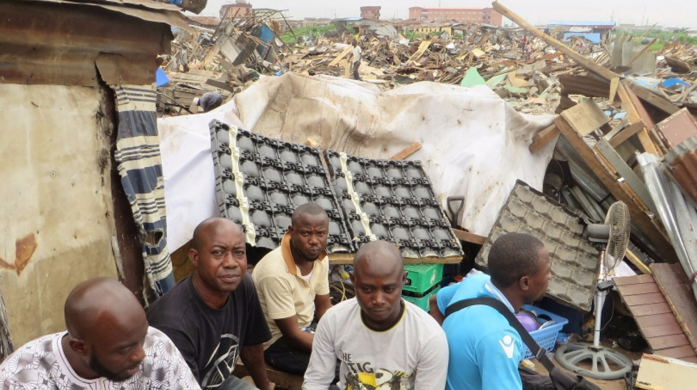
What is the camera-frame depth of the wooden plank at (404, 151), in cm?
651.2
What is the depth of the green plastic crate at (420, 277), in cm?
531.2
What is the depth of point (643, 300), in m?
5.371
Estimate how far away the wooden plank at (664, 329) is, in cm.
512.5
